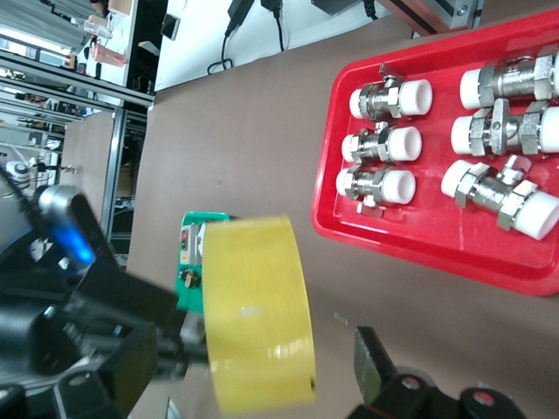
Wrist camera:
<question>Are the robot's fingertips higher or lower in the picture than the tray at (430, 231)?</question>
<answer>Lower.</answer>
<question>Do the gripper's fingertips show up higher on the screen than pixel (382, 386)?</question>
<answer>Yes.</answer>
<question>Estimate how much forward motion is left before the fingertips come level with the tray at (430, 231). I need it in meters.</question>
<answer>Approximately 0.240 m.</answer>
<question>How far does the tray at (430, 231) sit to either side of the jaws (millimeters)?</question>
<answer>Right 191 mm.</answer>
